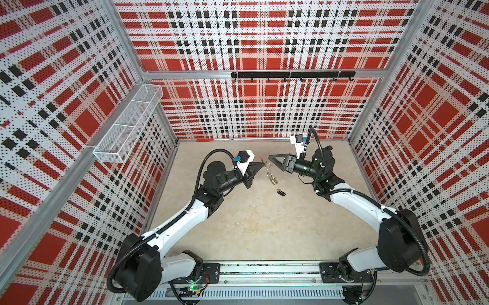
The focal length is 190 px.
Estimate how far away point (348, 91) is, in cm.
102.5
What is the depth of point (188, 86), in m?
0.99
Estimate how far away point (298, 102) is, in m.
1.09
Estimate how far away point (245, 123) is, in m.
1.22
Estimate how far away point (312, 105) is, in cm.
110.5
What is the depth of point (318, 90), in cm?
102.6
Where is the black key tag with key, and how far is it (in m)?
(280, 191), 0.989 m
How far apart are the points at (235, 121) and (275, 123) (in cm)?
25.6
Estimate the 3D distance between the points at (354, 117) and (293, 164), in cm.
73.7
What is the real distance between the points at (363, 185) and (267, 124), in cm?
66.2
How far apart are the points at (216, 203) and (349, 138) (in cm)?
104.6
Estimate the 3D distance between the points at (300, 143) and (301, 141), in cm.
0.9
